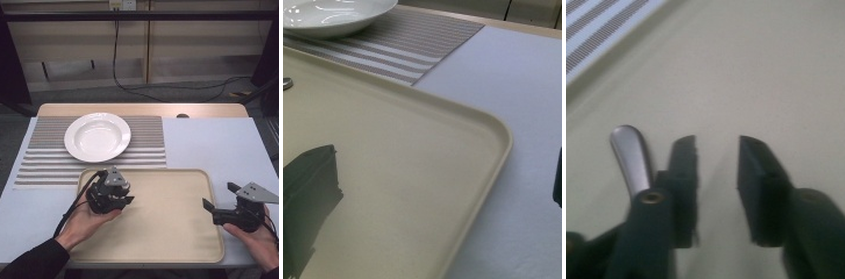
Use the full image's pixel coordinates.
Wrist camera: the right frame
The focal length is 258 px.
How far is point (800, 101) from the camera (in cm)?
16.6
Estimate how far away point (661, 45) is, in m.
0.18
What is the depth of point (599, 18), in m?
0.20
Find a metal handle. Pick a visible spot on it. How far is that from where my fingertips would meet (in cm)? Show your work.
Where the fingertips would meet: at (714, 158), depth ≈ 11.4 cm
Metal handle: at (631, 155), depth ≈ 14.8 cm
Forward = object depth - fingertip depth = 14.8 - 11.4 = 3.4 cm
Right of the fingertips ≈ -4.5 cm
Down from the fingertips ≈ 0.0 cm
Distance = √(forward² + right² + down²) = √(3.4² + (-4.5)² + 0.0²) = 5.6 cm
